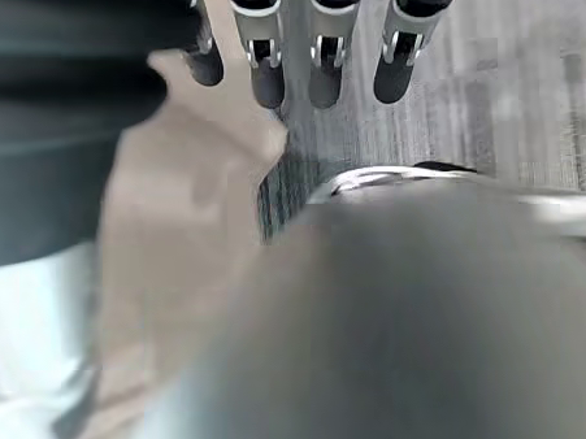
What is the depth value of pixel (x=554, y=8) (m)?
0.509
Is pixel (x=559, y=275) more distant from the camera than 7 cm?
Yes.
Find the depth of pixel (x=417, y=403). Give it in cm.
8.5
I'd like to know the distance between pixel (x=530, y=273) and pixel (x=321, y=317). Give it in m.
0.062
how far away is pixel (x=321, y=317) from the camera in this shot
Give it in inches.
4.3
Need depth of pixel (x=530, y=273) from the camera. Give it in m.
0.113
